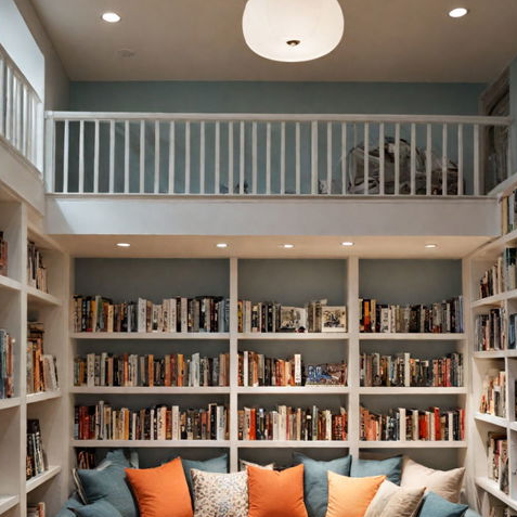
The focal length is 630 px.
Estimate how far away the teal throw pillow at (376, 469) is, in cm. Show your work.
Endpoints: (350, 465), (402, 470)
True size ≈ 34.4 cm
Apparent size = sqrt((402 - 350)^2 + (470 - 465)^2) = 52 px
Depth = focal length * true size / apparent size = 630 * 34.4 / 52 = 416.8 cm
